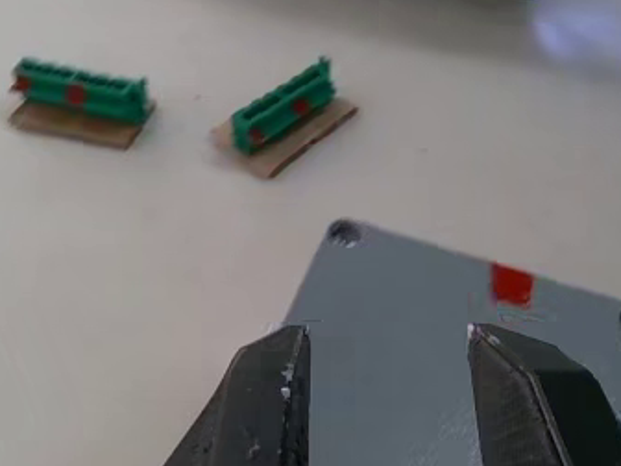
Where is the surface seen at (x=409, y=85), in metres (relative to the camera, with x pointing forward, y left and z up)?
(0.283, -0.038, 0.056)

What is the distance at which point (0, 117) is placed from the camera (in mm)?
260

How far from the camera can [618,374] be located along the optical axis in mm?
144

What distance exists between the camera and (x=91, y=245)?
22.4cm

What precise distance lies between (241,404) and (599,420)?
0.118ft

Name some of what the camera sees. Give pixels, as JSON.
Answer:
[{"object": "lid", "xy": [470, 383]}]

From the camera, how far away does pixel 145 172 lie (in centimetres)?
24.6

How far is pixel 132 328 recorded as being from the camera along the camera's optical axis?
0.203 metres

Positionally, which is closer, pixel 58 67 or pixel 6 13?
pixel 58 67

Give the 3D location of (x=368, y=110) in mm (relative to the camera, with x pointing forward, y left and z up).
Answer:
(274, -22, 45)

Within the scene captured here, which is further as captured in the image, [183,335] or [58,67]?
[58,67]

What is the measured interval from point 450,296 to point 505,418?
0.085 m

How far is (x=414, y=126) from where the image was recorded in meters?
0.269

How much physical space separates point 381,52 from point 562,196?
0.312ft

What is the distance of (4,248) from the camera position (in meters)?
0.221

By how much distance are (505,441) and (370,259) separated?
9.4cm

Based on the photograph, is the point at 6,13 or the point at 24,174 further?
the point at 6,13

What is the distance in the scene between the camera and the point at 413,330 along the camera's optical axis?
0.523 ft
